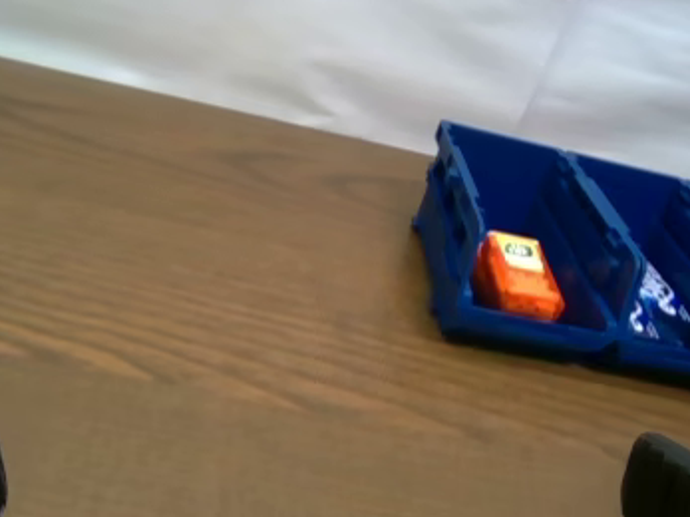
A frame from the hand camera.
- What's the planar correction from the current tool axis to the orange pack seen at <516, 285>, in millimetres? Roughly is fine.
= 111 to the right, 125 down
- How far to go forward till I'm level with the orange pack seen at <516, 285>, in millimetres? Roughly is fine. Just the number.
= 267
